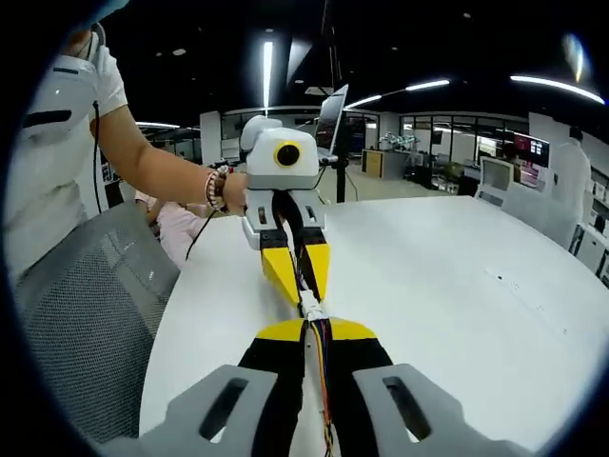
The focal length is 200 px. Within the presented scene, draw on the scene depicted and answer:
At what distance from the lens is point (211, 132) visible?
16.900 ft

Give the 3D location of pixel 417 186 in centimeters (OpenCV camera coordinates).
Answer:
(249.9, -107.5, 422.5)

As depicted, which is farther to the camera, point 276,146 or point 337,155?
point 337,155

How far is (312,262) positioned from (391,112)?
665.1cm

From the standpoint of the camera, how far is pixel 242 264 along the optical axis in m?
0.355

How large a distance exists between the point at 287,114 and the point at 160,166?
6.105 metres

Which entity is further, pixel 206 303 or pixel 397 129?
pixel 397 129

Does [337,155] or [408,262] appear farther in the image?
[337,155]

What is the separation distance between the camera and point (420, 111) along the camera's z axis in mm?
4582

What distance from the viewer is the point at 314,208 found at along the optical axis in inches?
8.11

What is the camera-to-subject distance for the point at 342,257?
368 mm

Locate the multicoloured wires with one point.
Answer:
(324,381)

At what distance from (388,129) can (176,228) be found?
6135 mm

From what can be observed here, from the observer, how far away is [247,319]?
23.7 cm

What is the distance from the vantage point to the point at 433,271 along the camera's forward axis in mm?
309

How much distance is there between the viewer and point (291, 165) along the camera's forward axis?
0.195 meters

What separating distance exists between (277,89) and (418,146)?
422.8 centimetres

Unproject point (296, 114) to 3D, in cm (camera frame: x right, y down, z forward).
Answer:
(-47.5, -353.7, 534.4)
